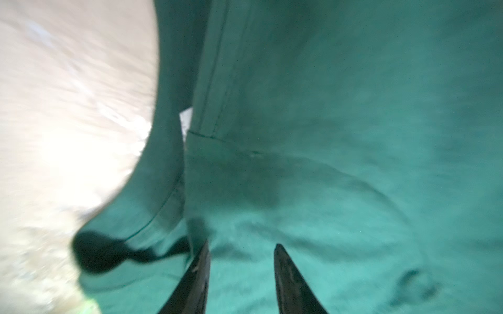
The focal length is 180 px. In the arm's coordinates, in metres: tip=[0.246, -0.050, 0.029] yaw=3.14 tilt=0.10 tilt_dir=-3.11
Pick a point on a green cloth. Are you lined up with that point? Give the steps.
Green cloth: at (341, 156)
Where the gripper would land: (238, 230)
Error right in the picture ≈ 0.054 m
Error up in the picture ≈ 0.045 m
Picture right, in the arm's axes = (cos(yaw), sin(yaw)) = (cos(3.14), sin(3.14)) = (-1.000, 0.002)
Picture up, in the arm's axes = (-sin(yaw), cos(yaw)) = (-0.002, -1.000)
Move = error right × picture right + error up × picture up = 0.054 × (-1.000, 0.002) + 0.045 × (-0.002, -1.000) = (-0.054, -0.045) m
Goal = tip + move = (0.246, -0.050) + (-0.054, -0.045) = (0.192, -0.095) m
Distance to move = √((-0.054)² + (-0.045)²) = 0.070 m
Lined up (within 0.02 m)? 0.070 ≥ 0.02, so no
